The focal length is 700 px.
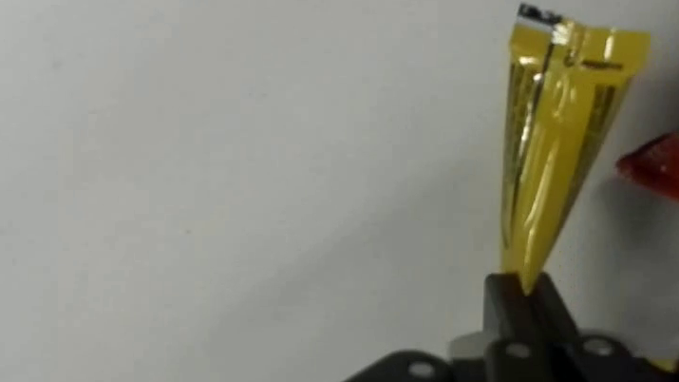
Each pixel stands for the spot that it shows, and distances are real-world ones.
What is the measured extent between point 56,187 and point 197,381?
0.079 m

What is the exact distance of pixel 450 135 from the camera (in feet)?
0.663

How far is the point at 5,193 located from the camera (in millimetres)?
233

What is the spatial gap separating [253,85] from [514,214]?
0.092 meters

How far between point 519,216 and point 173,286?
12.7cm

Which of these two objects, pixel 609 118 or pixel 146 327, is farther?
pixel 146 327

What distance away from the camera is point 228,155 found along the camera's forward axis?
216 mm

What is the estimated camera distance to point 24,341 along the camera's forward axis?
24.9 cm

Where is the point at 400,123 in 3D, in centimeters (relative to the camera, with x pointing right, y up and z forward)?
(1.8, 2.0, 20.4)

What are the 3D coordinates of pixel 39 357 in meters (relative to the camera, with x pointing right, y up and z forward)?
(-0.104, -0.059, 0.250)

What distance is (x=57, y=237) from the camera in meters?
0.235

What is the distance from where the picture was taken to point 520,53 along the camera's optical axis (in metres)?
0.148

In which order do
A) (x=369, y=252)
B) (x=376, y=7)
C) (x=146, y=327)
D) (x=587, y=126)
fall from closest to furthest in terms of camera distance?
(x=587, y=126) → (x=376, y=7) → (x=369, y=252) → (x=146, y=327)

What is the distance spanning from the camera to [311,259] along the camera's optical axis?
22.1 centimetres

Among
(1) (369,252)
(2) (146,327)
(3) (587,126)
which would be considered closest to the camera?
(3) (587,126)

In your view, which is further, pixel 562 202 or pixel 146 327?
pixel 146 327

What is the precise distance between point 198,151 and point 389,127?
59 millimetres

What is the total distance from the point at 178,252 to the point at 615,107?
5.68 inches

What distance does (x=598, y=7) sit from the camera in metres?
0.185

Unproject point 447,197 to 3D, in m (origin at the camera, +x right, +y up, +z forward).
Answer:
(0.033, -0.002, 0.207)

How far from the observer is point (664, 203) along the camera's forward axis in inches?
7.71

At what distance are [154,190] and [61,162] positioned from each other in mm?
30

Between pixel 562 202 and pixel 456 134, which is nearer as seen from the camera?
pixel 562 202
